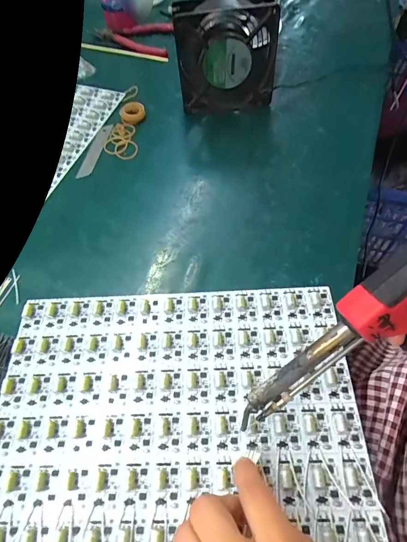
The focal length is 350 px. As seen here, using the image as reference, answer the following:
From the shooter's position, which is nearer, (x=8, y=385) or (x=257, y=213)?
(x=8, y=385)

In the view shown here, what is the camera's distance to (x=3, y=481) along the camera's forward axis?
267 mm

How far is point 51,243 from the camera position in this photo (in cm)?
38.2

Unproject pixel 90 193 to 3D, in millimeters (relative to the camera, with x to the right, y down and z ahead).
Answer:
(-133, -91, 417)

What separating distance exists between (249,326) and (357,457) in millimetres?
127

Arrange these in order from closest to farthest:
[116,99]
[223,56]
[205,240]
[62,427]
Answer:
1. [62,427]
2. [205,240]
3. [223,56]
4. [116,99]

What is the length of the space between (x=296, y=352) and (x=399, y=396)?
12.6 centimetres

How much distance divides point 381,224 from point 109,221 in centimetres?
73.6

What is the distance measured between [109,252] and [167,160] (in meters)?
0.15

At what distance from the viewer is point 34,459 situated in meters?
0.27

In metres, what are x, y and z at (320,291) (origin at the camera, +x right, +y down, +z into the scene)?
(0.110, 0.019, 0.333)

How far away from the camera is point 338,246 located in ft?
1.17

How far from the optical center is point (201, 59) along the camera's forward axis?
0.44 meters

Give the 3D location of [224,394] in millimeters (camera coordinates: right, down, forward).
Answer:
(17, 101, 289)

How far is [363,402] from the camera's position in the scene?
356mm

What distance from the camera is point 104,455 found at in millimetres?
272

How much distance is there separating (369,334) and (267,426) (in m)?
0.11

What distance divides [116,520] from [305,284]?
9.60 inches

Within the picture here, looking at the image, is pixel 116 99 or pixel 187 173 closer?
pixel 187 173

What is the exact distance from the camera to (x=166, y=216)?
0.40 meters

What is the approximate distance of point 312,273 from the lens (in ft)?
1.13

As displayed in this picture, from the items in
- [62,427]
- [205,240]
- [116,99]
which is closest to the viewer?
[62,427]

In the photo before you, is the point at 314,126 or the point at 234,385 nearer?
the point at 234,385
